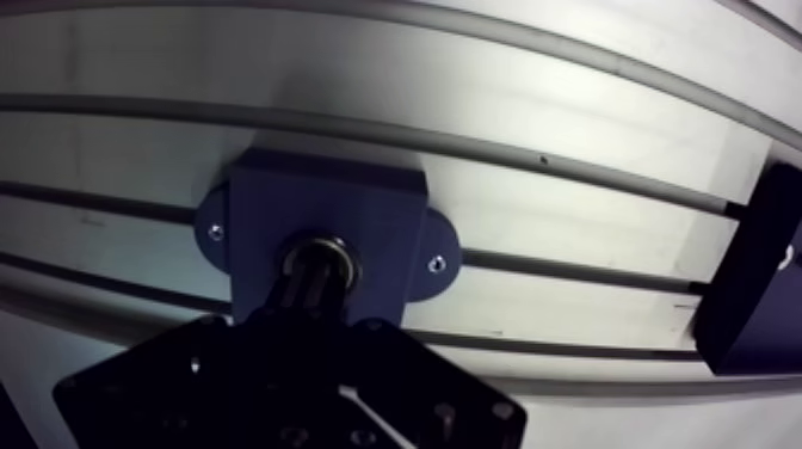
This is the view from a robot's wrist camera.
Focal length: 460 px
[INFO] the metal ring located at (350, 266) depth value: 0.174 metres
